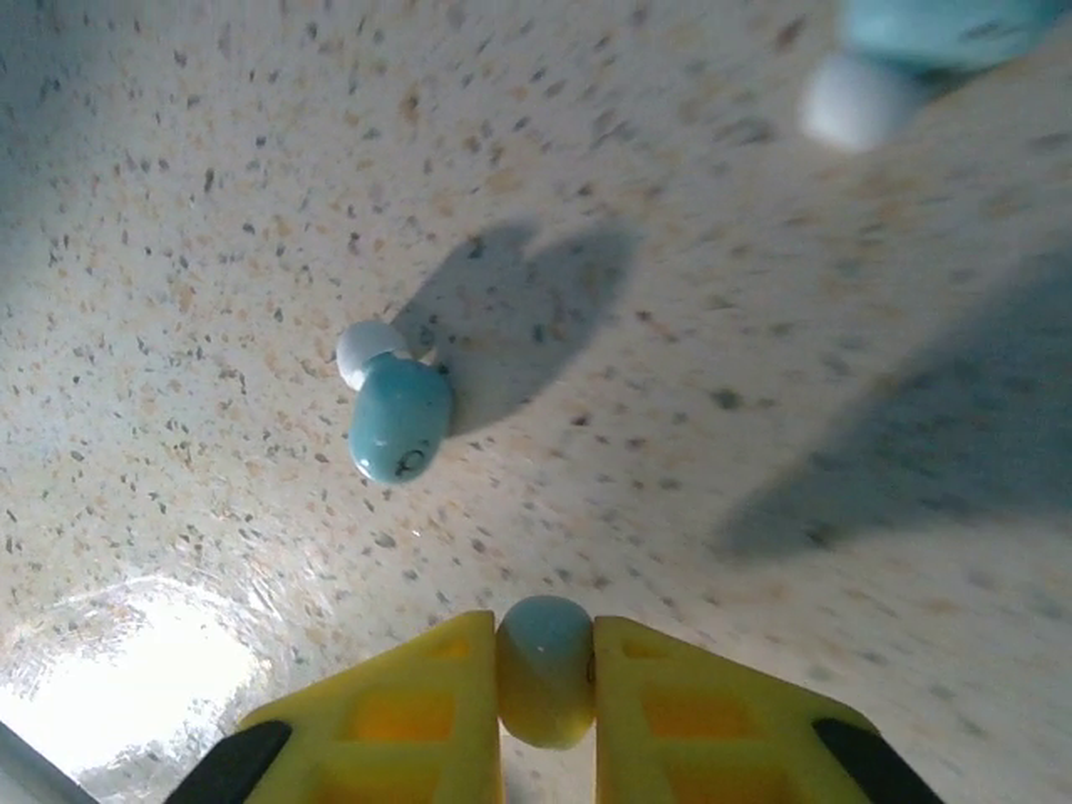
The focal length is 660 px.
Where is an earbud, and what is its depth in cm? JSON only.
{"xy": [404, 406], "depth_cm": 10.4}
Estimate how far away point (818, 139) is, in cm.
8.4
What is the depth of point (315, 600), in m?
0.138
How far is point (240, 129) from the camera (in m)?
0.119
